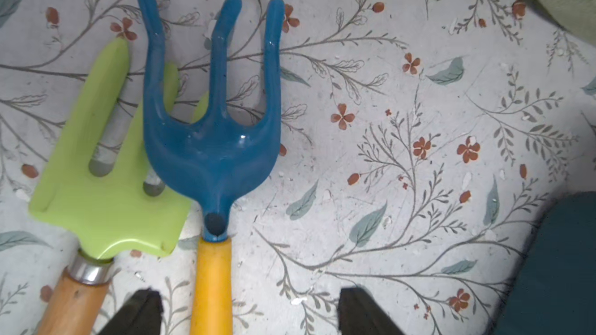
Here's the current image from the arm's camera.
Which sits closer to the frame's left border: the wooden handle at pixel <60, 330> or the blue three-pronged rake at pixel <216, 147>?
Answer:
the wooden handle
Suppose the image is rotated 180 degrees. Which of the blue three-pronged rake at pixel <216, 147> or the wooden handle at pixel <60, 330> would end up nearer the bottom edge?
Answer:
the blue three-pronged rake
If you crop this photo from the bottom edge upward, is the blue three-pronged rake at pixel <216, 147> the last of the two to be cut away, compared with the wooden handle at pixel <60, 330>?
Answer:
yes
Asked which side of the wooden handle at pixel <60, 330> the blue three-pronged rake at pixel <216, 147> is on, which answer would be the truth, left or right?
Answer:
right
